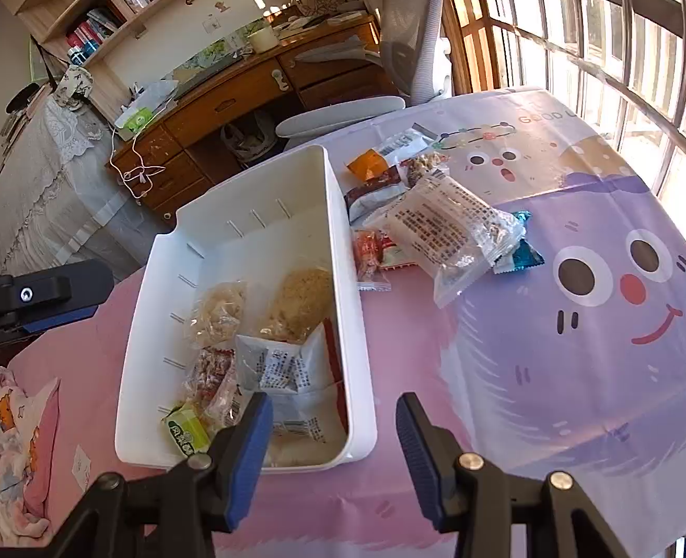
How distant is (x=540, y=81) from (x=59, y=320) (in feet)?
2.88

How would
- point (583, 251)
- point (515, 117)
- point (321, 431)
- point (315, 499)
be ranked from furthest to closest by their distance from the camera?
point (515, 117)
point (583, 251)
point (315, 499)
point (321, 431)

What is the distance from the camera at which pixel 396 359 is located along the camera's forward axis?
0.882ft

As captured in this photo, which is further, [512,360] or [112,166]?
[112,166]

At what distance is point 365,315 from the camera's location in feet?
0.99

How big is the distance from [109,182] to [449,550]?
1644 mm

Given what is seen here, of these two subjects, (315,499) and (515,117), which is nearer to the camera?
(315,499)

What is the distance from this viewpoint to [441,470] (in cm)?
7.0

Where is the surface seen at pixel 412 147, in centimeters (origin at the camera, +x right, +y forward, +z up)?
(9.3, 39.8, 17.8)

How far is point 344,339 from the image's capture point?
198 mm

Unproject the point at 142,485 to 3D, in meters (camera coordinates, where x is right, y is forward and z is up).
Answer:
(-0.055, 0.061, -0.055)

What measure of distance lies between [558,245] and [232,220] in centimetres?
39.3

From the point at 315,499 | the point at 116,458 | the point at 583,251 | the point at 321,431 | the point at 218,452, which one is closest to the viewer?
the point at 218,452

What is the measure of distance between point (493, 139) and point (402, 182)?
0.17 meters

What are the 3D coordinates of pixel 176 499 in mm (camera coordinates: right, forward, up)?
(-39, 54, -50)

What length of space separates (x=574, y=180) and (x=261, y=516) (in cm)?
49.7

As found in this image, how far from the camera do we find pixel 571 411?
0.19 metres

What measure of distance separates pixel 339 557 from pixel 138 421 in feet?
0.78

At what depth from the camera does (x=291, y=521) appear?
0.22m

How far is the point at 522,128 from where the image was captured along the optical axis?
37.3 cm

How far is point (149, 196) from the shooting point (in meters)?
1.21

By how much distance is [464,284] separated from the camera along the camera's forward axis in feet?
0.85

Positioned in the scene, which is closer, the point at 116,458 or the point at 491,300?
the point at 491,300
